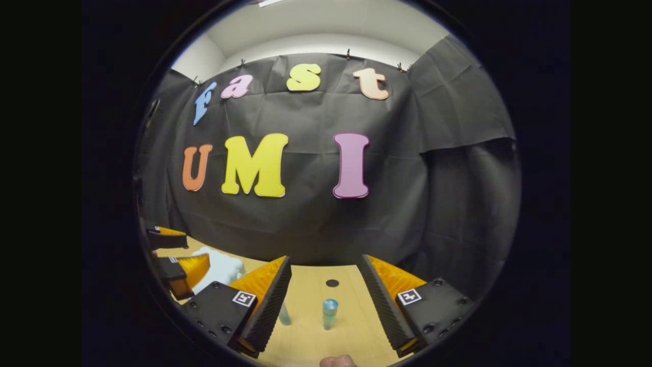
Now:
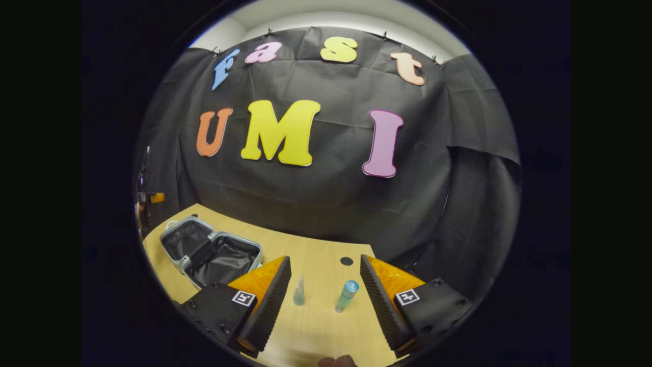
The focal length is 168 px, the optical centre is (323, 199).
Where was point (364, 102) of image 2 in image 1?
[330, 127]
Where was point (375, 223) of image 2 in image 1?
[357, 243]
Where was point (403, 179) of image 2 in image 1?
[379, 195]
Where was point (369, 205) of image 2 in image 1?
[348, 227]
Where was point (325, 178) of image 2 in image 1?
[301, 206]
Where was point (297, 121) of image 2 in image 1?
[268, 155]
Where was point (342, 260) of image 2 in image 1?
[328, 282]
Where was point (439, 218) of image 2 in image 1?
[424, 228]
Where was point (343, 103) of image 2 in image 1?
[309, 131]
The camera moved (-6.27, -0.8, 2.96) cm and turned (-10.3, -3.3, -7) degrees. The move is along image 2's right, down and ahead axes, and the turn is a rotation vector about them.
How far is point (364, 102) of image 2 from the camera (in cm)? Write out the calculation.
In image 1: (330, 127)
Lens distortion: too large to triangulate
Depth ≈ 63.0 cm
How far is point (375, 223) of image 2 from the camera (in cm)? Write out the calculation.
In image 1: (357, 243)
Lens distortion: too large to triangulate
Depth ≈ 80.4 cm
